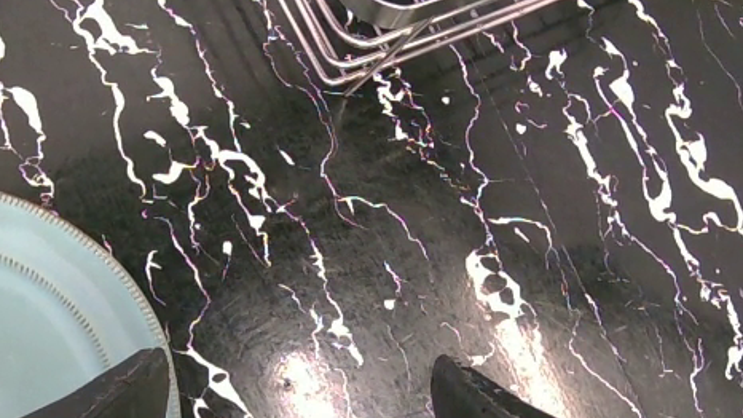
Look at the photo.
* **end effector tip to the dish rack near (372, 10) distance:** 16 centimeters
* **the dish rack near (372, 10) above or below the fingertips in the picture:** above
